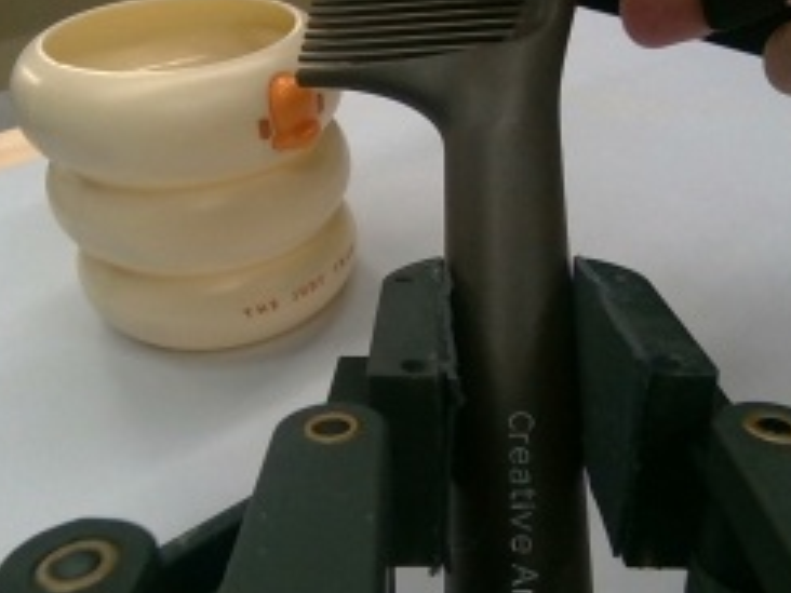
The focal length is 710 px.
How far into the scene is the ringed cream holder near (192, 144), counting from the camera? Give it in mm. 198 mm.
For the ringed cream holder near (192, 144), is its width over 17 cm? Nope.
